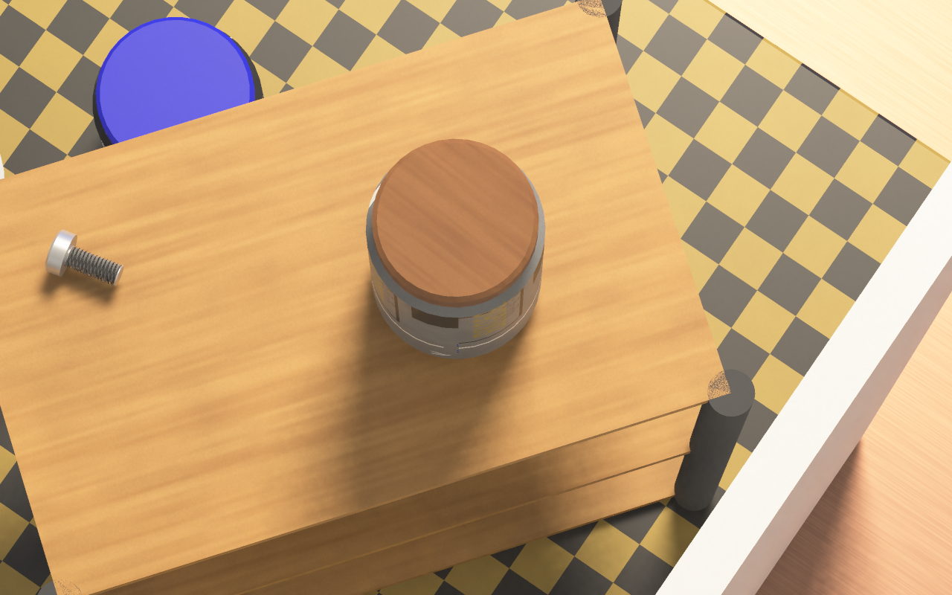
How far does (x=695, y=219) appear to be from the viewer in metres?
2.139

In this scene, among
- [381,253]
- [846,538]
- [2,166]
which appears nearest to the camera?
[381,253]

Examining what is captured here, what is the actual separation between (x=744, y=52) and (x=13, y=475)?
1.384 feet

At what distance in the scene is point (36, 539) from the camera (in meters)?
2.111

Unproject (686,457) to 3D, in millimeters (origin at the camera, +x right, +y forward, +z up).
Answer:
(98, 1986, -74)

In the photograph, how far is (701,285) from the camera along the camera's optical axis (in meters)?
2.133

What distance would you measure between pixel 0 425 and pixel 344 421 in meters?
0.363

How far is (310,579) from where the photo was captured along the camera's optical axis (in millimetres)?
2100

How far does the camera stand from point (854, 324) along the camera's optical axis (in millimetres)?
1606

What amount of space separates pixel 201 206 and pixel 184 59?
0.742 ft

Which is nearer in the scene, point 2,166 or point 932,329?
point 2,166

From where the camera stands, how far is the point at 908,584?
117.75 inches

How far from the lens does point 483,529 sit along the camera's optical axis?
2104 mm

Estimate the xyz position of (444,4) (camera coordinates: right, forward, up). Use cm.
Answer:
(-1.6, 215.9, 14.7)

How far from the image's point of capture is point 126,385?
1.809 m

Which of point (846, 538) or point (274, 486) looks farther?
point (846, 538)

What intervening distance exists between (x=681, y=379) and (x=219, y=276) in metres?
0.200
